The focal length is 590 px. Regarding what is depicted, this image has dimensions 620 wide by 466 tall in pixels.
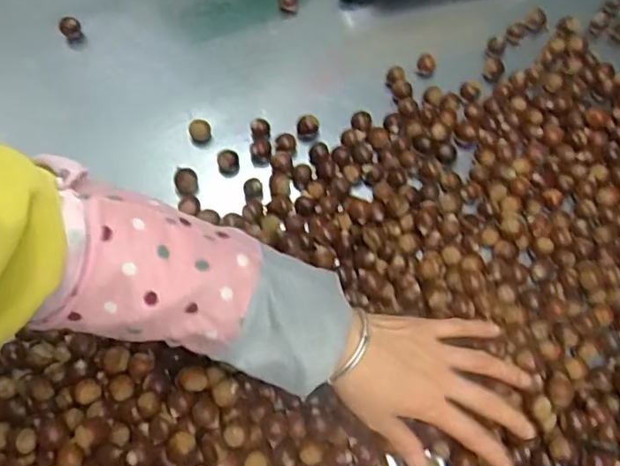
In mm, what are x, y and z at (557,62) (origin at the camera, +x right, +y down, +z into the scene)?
(285, -196, 673)

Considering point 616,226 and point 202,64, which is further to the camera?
point 202,64

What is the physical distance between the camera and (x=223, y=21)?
699 mm

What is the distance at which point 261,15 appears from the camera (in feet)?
2.286

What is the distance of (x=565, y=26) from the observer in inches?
26.57

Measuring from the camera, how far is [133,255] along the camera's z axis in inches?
13.90

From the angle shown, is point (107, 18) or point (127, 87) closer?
point (127, 87)

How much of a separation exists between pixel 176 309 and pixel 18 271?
9.5 centimetres

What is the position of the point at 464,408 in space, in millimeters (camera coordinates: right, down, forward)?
(124, 141, 471)

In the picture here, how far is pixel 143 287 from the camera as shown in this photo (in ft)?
1.172

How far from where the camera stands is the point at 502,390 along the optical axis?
0.489 metres

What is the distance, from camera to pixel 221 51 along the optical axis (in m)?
0.689

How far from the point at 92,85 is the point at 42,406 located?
1.198ft

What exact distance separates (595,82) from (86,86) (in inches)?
22.66

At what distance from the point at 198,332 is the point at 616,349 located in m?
0.385

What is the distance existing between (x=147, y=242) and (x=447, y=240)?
0.321 m

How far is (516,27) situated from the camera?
2.221 ft

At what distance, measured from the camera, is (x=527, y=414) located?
1.576 feet

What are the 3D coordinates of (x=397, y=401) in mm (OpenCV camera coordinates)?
(67, 129, 449)

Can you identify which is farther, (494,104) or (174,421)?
(494,104)

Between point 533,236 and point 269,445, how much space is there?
1.043 ft

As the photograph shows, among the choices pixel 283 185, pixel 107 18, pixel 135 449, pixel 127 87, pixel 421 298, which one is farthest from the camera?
pixel 107 18

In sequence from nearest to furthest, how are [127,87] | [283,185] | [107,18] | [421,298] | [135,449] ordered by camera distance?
[135,449], [421,298], [283,185], [127,87], [107,18]
